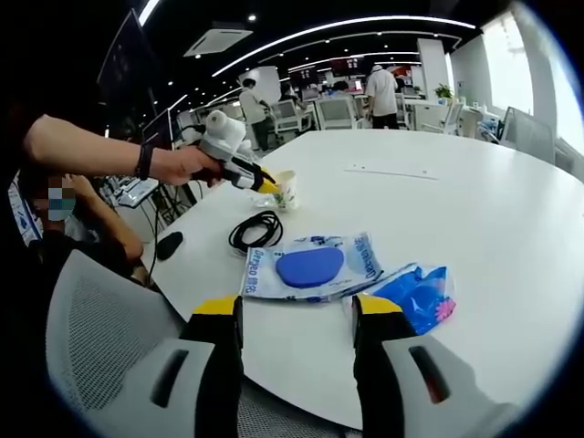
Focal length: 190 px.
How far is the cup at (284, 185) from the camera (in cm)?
45.5
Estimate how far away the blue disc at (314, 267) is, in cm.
29.2
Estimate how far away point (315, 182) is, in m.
0.547
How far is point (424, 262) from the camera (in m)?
0.244
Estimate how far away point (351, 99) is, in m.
2.015
